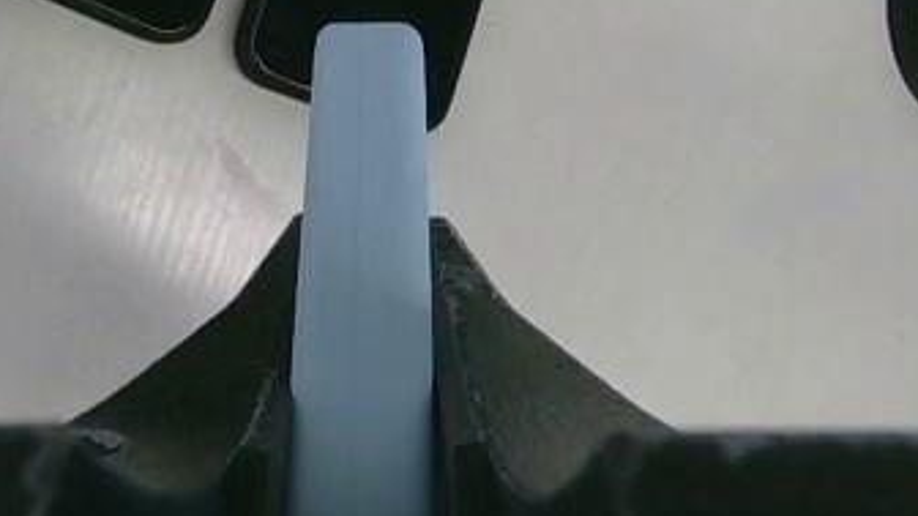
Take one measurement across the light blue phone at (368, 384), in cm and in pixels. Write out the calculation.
True span ≈ 1.2 cm
Endpoints: (290, 384), (433, 384)
Span in the image = 433 − 290 = 143 px
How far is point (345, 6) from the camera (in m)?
0.341
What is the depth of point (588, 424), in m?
0.077
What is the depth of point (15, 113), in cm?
30.6
